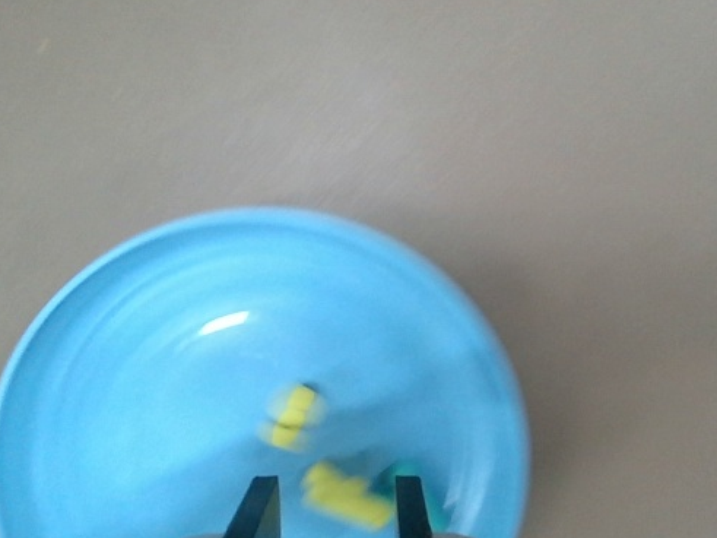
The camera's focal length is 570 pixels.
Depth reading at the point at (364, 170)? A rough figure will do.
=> 226 millimetres.
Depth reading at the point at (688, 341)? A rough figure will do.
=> 238 millimetres.
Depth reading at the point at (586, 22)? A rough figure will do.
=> 228 millimetres.
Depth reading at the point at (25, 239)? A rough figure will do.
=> 221 millimetres.
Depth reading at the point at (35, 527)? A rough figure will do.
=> 208 millimetres.
